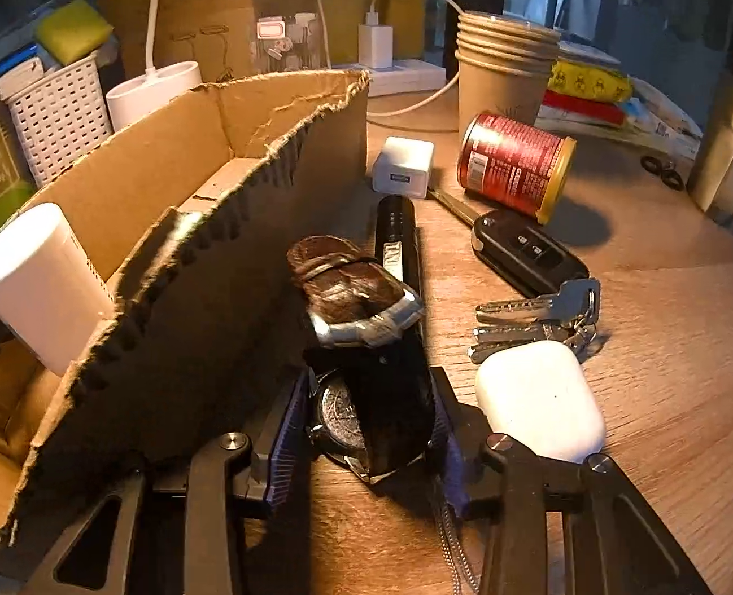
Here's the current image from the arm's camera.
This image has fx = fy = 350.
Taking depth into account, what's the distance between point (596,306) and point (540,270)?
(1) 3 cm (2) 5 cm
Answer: (1)
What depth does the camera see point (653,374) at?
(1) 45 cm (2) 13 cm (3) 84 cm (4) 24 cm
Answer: (2)
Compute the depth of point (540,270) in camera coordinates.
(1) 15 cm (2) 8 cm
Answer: (1)
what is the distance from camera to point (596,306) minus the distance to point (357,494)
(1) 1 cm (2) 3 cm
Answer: (2)
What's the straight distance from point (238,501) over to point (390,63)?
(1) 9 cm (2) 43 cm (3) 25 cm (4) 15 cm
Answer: (2)
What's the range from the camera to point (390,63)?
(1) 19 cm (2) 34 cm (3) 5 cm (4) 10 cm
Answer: (2)
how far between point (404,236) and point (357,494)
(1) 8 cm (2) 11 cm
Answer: (2)
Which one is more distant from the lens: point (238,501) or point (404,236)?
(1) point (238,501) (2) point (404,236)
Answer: (2)
